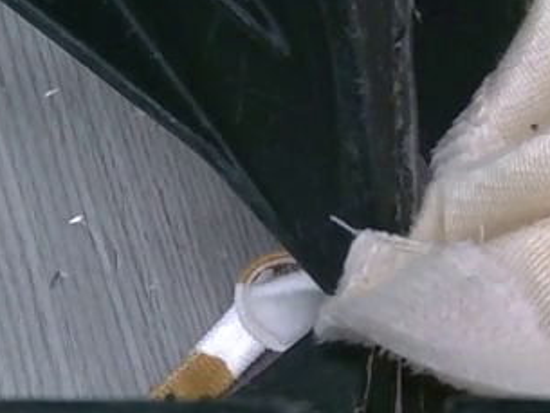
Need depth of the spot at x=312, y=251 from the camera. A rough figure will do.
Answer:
roughly 11 centimetres
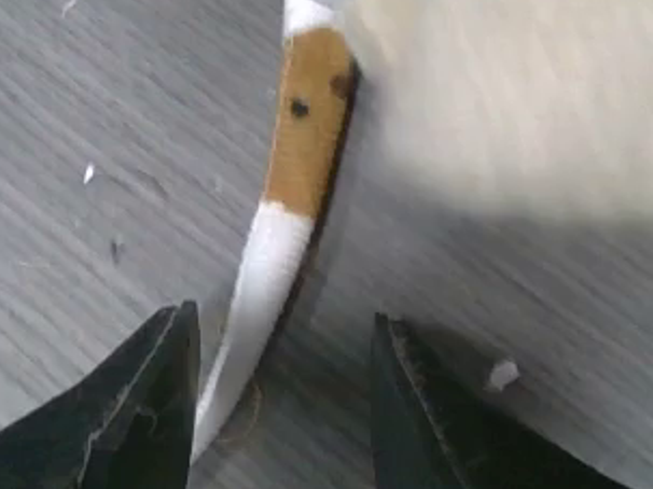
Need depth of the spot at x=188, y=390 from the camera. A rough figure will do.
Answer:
roughly 14 centimetres
